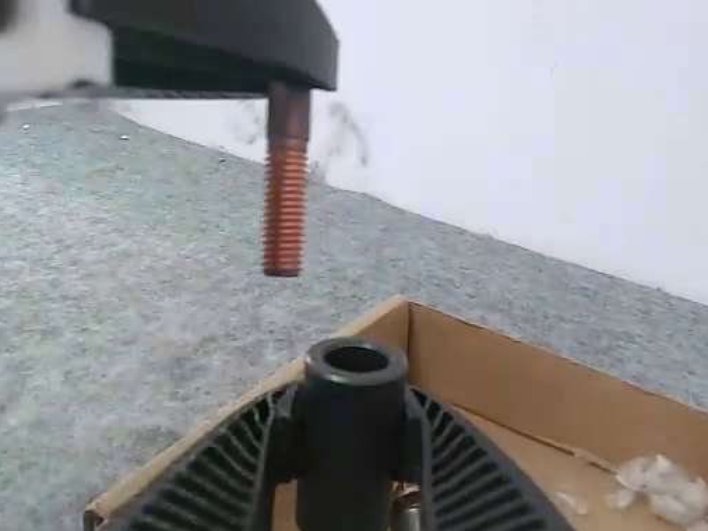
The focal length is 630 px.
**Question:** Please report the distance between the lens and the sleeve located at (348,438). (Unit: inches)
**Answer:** Around 4.4 in

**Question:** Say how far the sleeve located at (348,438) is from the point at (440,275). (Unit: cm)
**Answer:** Around 26.0 cm

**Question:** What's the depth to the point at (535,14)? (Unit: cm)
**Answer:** Around 37.1 cm

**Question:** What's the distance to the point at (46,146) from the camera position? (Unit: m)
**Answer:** Around 0.507 m

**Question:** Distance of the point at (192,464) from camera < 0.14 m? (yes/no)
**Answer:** Yes

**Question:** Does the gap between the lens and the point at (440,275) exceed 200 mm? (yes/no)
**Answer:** Yes

